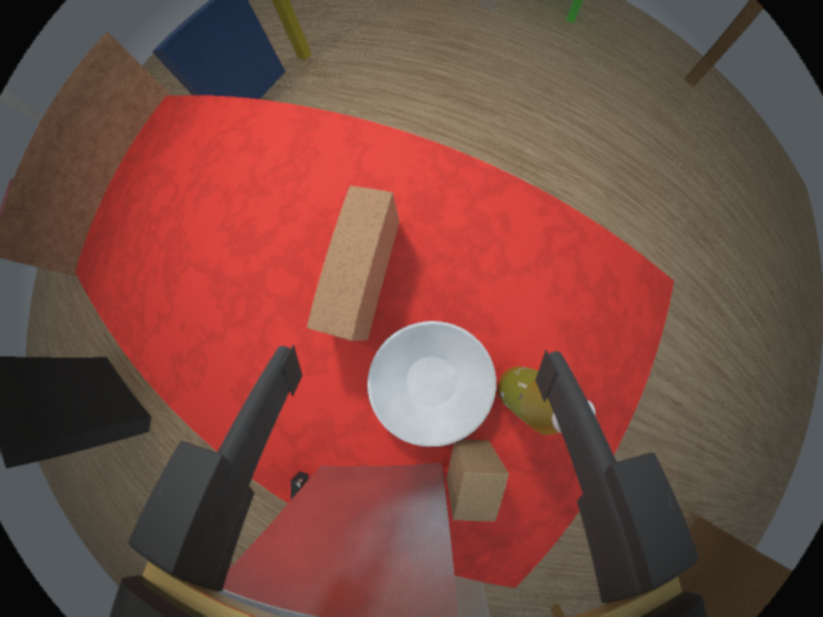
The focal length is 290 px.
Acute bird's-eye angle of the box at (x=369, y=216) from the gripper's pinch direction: 77°
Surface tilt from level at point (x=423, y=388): 0°
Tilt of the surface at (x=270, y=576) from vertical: 0°
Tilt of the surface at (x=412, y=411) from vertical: 53°
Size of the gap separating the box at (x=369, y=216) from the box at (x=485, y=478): 152 mm
